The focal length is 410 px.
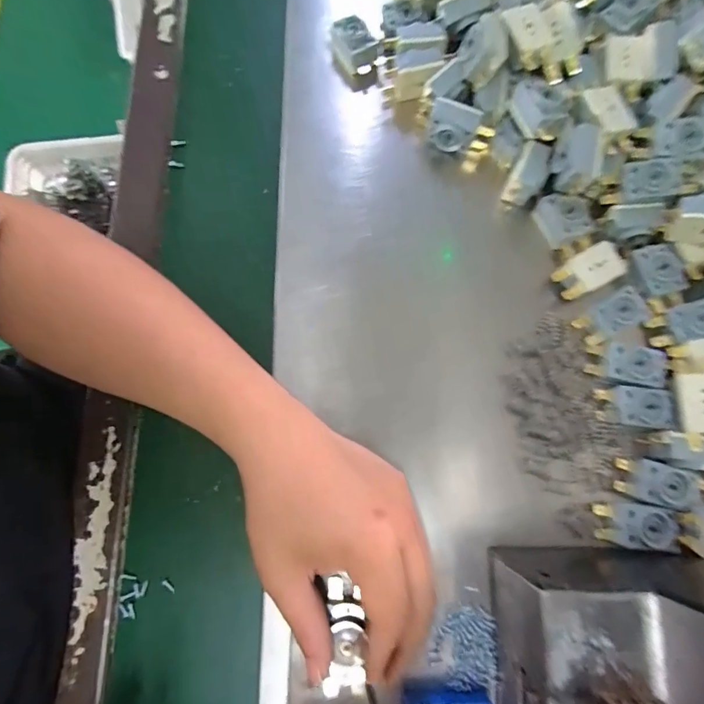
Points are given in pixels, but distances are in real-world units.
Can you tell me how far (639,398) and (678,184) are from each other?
0.501ft

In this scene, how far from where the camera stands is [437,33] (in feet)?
1.104

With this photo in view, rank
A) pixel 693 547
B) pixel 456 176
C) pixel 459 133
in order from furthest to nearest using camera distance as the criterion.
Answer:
pixel 456 176, pixel 459 133, pixel 693 547

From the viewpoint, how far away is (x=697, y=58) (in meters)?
0.295

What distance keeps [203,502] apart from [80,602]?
3.87 inches

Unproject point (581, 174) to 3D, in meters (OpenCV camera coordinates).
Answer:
(0.159, -0.122, 0.284)

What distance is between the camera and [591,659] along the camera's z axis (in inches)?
6.94

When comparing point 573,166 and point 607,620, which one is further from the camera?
point 573,166

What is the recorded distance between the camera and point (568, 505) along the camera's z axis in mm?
270

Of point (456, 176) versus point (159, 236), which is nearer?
point (456, 176)

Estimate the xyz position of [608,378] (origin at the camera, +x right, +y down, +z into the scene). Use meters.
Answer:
(0.178, 0.019, 0.278)

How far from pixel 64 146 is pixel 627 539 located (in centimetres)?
120.8

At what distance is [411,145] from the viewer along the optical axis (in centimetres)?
35.3

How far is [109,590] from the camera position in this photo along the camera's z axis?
0.278 meters

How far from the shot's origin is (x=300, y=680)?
0.726ft

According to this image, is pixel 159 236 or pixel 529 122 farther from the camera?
pixel 159 236

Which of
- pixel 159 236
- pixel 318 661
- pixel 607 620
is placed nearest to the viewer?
pixel 607 620

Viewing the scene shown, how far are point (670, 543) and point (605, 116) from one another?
289 mm

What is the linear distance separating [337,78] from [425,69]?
78 mm

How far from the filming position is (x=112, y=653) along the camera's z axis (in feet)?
0.886

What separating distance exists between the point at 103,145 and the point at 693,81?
42.42 inches

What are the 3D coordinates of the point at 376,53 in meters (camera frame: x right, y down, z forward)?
(0.021, -0.242, 0.347)

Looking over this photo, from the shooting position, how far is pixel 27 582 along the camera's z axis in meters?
0.300
